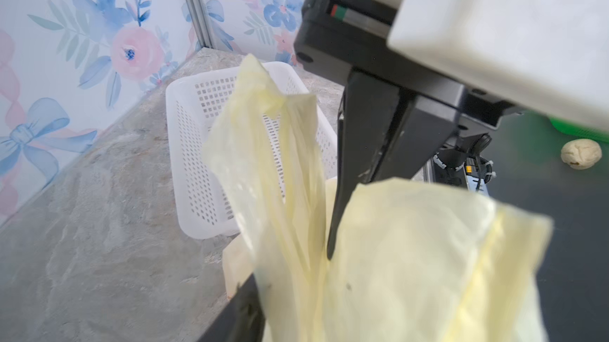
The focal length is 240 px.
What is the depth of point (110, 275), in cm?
35.1
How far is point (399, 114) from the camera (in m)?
0.094
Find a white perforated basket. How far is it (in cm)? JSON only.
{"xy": [198, 95], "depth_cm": 51.4}
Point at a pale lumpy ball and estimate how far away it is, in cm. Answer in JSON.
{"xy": [582, 152], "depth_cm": 53.8}
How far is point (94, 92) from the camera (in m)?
0.492
